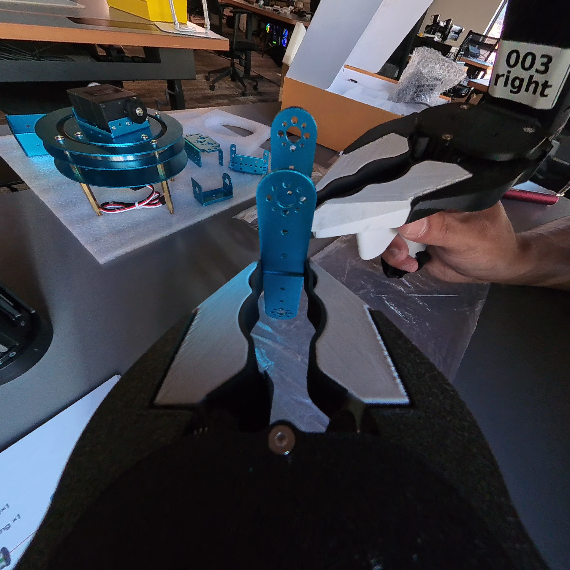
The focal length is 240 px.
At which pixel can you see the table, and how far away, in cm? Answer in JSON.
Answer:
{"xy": [92, 308], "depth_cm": 19.4}

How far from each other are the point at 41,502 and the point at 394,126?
0.30 metres

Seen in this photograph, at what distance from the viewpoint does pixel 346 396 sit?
0.214 feet

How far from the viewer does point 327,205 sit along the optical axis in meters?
0.13

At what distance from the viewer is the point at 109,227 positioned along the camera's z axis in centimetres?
24.5

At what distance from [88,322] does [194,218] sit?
148mm

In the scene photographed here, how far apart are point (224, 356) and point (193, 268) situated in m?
0.18

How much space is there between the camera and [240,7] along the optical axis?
2789mm

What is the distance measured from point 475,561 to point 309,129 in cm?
13.2

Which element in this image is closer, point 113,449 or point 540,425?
point 113,449

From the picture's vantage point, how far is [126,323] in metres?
0.19

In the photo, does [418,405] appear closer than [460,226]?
Yes

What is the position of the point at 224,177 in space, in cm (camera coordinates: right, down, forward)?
(-7.7, -13.7, 30.4)

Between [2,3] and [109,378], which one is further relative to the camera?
[2,3]

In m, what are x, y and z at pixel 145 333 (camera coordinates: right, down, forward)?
(-0.110, 0.039, 0.189)

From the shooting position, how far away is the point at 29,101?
1.00 m

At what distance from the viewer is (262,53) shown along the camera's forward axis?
4237 millimetres

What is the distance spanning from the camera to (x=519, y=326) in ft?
0.86

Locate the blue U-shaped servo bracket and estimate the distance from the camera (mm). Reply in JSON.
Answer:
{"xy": [285, 222], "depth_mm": 109}
